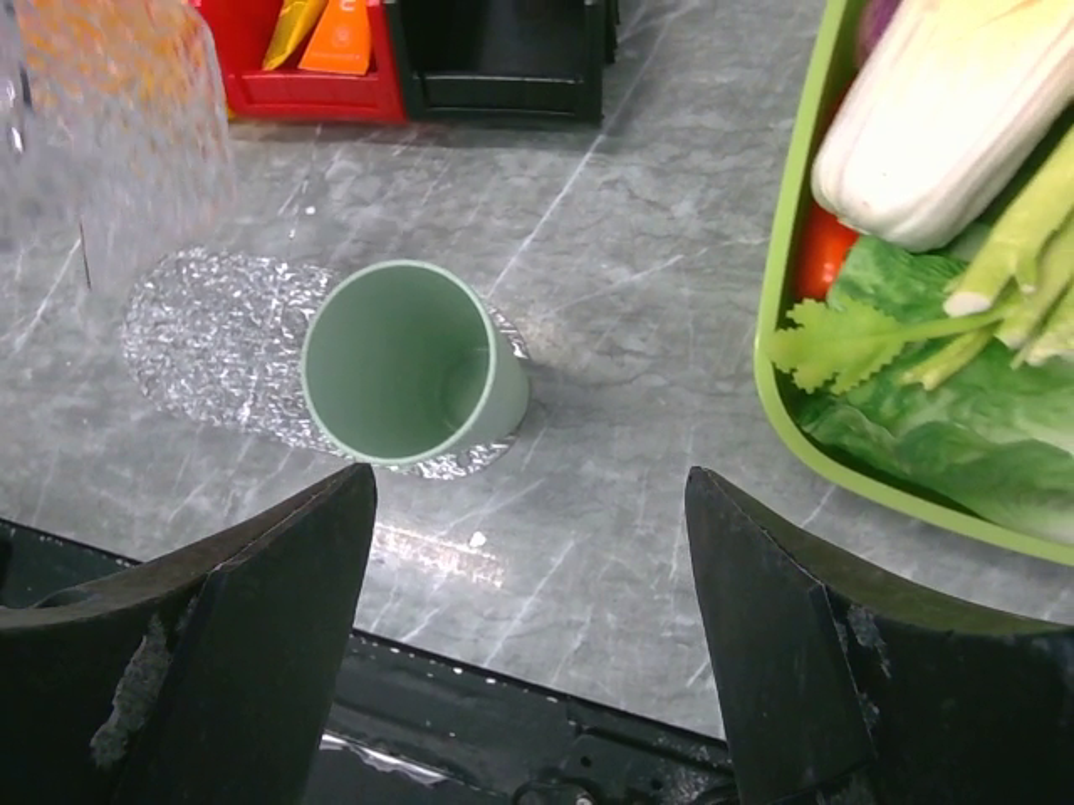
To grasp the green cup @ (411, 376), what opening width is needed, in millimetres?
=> 90
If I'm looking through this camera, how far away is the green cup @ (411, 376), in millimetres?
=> 368
